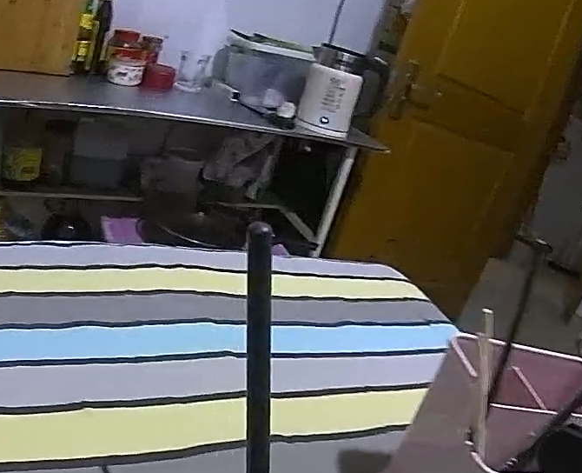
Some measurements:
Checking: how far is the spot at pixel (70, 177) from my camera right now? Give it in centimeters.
About 146 centimeters
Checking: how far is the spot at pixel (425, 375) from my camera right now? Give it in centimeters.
About 54 centimeters
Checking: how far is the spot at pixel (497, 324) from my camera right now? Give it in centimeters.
About 250 centimeters
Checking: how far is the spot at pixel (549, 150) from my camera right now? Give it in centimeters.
About 328 centimeters
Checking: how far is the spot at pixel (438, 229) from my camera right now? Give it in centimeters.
About 194 centimeters
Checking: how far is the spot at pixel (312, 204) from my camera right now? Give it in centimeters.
About 167 centimeters
